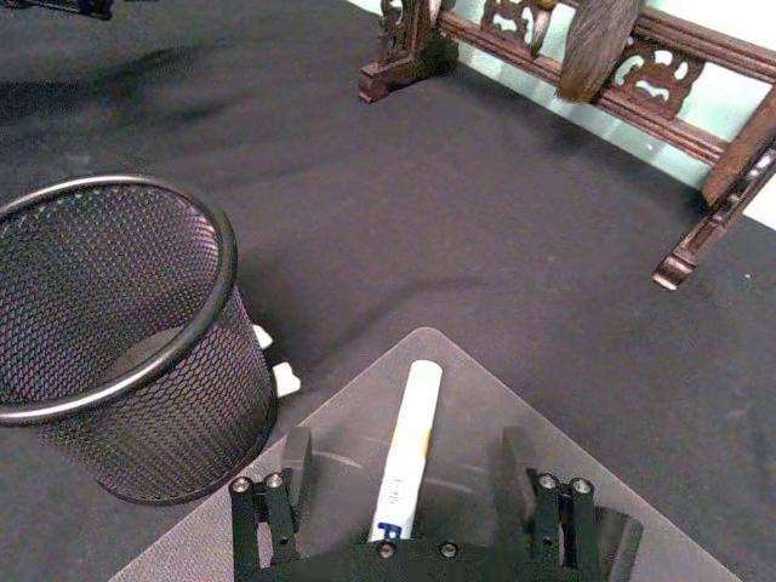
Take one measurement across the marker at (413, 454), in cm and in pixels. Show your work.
Physical size ≈ 1.5 cm
Opposite edges: (390, 449), (426, 457)
Size in pixels = √((426 − 390)² + (457 − 449)²) = 37 px
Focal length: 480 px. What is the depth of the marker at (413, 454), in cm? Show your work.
Distance from the camera = focal length × physical size / size in pixels = 480 × 1.5 / 37 = 19.5 cm
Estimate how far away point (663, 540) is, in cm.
18.3
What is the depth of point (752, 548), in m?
0.183
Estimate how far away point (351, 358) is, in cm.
23.2
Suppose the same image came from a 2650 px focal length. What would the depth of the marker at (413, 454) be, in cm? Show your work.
Distance from the camera = focal length × physical size / size in pixels = 2650 × 1.5 / 37 = 107.4 cm
